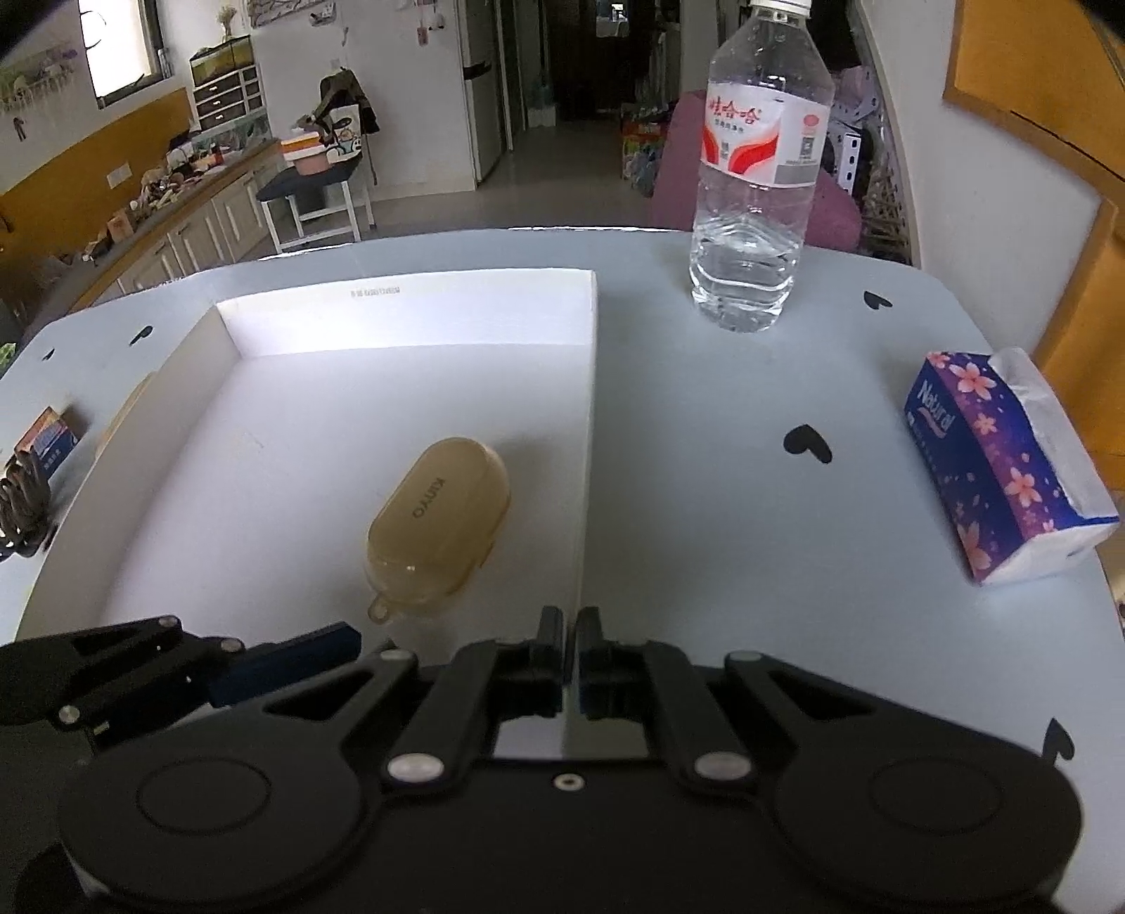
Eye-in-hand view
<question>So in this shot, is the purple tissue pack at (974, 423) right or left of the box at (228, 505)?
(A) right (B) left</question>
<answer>(A)</answer>
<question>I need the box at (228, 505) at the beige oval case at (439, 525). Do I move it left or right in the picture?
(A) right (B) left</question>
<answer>(A)</answer>
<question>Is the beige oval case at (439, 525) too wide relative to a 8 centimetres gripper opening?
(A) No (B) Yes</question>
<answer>(A)</answer>
